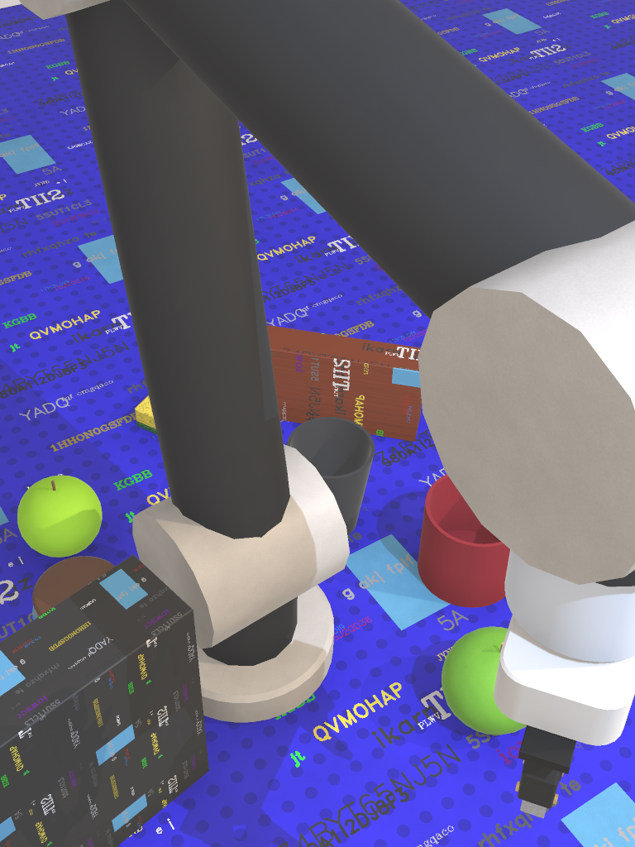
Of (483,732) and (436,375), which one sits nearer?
(436,375)

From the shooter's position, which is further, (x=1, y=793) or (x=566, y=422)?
(x=1, y=793)

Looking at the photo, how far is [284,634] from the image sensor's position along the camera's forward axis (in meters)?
0.831

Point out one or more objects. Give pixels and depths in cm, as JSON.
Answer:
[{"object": "box", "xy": [346, 380], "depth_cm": 103.2}]

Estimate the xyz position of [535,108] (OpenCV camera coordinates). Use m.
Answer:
(0.320, -0.462, 1.584)

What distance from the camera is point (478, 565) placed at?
882 mm

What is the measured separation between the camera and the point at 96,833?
0.730 m

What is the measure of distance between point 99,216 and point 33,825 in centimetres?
86.0

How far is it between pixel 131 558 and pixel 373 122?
38.0 centimetres

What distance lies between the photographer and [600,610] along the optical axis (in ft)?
1.398

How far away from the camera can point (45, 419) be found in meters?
1.081

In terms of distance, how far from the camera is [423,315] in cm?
121.7

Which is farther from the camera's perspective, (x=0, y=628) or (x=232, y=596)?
(x=0, y=628)

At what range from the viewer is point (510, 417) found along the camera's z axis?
366 millimetres

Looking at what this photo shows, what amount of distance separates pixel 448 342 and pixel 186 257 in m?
0.279

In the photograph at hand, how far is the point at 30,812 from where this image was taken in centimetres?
65.6

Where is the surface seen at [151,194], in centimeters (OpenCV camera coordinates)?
(-9.2, -12.7, 59.9)

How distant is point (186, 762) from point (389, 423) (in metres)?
0.409
